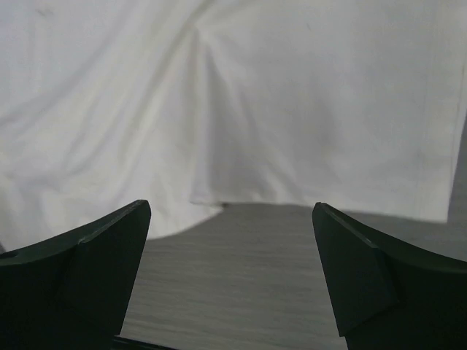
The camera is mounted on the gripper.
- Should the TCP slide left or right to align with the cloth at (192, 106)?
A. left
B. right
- A. left
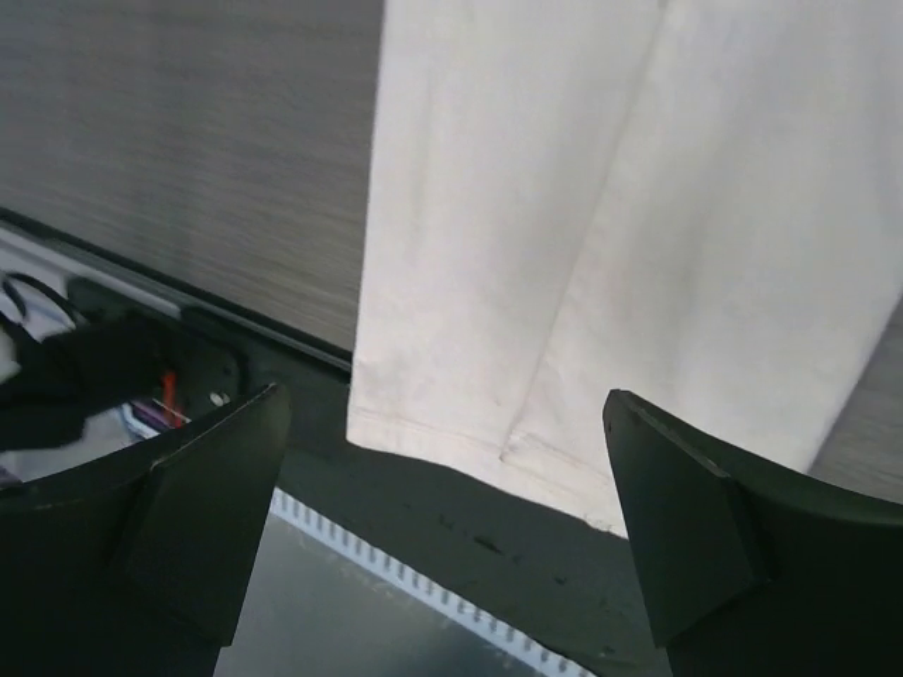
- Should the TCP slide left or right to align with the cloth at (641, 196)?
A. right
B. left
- A. right
